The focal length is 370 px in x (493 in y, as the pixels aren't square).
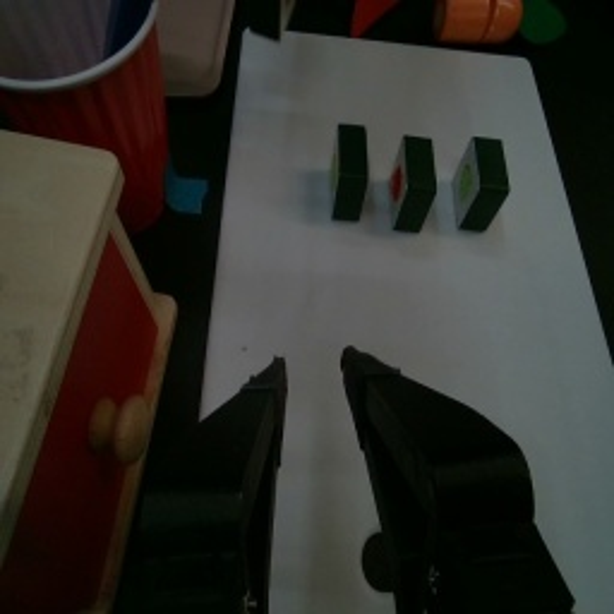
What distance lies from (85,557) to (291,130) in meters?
0.23

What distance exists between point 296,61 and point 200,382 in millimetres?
211

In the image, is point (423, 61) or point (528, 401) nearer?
point (528, 401)

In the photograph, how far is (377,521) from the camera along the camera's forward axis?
0.608ft

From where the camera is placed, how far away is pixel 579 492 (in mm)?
195

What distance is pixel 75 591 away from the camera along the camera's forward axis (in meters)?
0.15

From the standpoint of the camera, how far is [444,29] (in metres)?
0.31

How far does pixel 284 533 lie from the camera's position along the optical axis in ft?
0.59

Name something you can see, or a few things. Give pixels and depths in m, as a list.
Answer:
- white cutting board (384, 289): 0.232 m

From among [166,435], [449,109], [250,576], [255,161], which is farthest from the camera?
[449,109]

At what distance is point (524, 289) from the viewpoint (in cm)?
23.8

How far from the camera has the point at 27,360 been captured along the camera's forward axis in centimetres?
10.7

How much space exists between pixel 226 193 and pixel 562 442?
0.23 meters

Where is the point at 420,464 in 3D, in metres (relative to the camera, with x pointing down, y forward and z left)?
(0.024, 0.076, -0.023)

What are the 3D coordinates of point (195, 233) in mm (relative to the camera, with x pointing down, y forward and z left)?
(-36, 239, 73)

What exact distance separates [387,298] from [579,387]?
0.12 m

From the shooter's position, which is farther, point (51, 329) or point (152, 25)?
point (152, 25)

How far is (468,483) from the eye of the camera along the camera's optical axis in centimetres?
7.1
